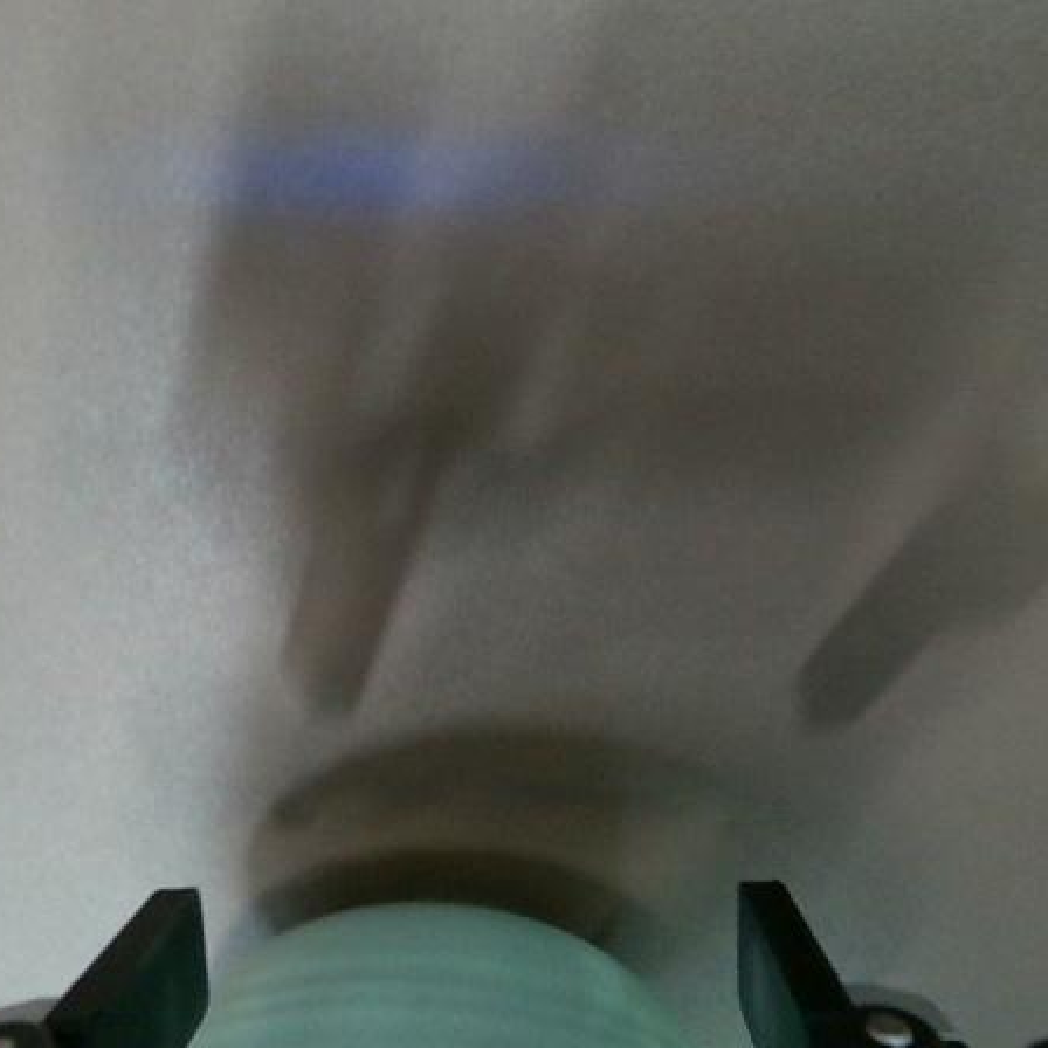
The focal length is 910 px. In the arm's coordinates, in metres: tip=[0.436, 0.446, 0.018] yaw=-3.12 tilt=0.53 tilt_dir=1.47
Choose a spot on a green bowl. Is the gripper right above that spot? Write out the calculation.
Green bowl: at (391, 1011)
Going straight down, the gripper lands at: (486, 795)
Error right in the picture: about -0.012 m
Error up in the picture: about -0.008 m
Picture right, in the arm's axes = (cos(yaw), sin(yaw)) = (cos(-3.12), sin(-3.12)) = (-1.000, -0.022)
Picture up, in the arm's axes = (-sin(yaw), cos(yaw)) = (0.022, -1.000)
Move = error right * picture right + error up * picture up = -0.012 * (-1.000, -0.022) + (-0.008) * (0.022, -1.000) = (0.012, 0.008) m
New position = tip + move = (0.436, 0.446) + (0.012, 0.008) = (0.448, 0.454) m
Distance to move = sqrt(0.012^2 + 0.008^2) = 0.014 m
Lined up (within 0.02 m)? 0.014 < 0.02, so yes
